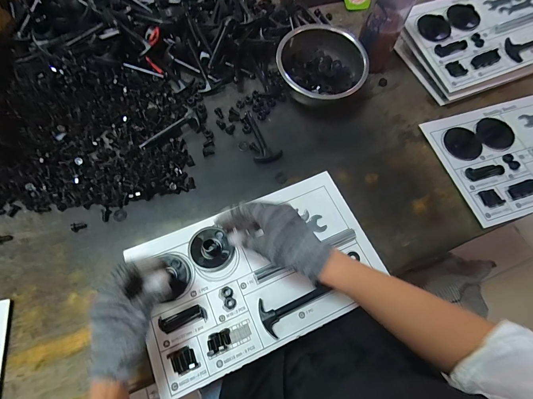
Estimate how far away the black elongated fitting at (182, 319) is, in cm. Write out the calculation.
Edges: (159, 328), (205, 310)
Physical size ≈ 7.2 cm
Size in pixels = √((205 − 159)² + (328 − 310)²) = 49 px
Focal length ≈ 290 px
Distance = focal length × physical size ÷ size in pixels = 290 × 7.2 ÷ 49 = 42.6 cm
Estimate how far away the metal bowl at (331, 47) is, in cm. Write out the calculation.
Edges: (276, 64), (369, 64)
Physical size ≈ 18.6 cm
Size in pixels = 369 − 276 = 93 px
Distance = focal length × physical size ÷ size in pixels = 290 × 18.6 ÷ 93 = 58.0 cm
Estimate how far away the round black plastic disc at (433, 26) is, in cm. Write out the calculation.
Edges: (417, 27), (450, 27)
Physical size ≈ 7.1 cm
Size in pixels = 450 − 417 = 33 px
Distance = focal length × physical size ÷ size in pixels = 290 × 7.1 ÷ 33 = 62.4 cm
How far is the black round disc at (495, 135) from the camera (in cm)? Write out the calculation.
Edges: (475, 133), (514, 133)
Physical size ≈ 7.5 cm
Size in pixels = 514 − 475 = 39 px
Distance = focal length × physical size ÷ size in pixels = 290 × 7.5 ÷ 39 = 55.8 cm
